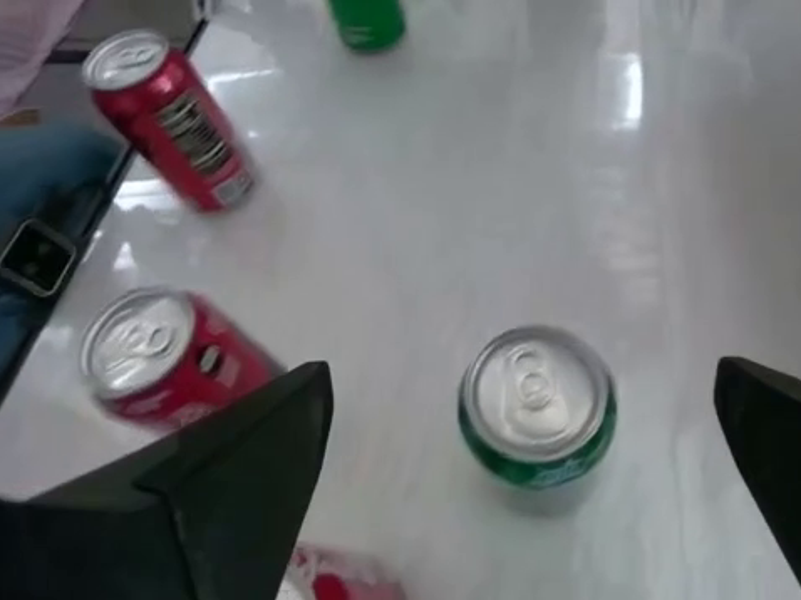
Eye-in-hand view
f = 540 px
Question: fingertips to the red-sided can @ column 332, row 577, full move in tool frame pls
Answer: left: 0.061 m, then down: 0.105 m, then forward: 0.051 m

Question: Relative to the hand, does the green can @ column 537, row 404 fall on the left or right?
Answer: right

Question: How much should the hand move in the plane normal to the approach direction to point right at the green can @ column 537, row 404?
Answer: right: 0.014 m, then down: 0.054 m

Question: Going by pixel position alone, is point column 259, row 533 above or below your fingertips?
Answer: below

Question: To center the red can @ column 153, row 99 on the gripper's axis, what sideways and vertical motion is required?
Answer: left: 0.213 m, then up: 0.056 m

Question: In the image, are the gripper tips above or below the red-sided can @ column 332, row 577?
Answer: above

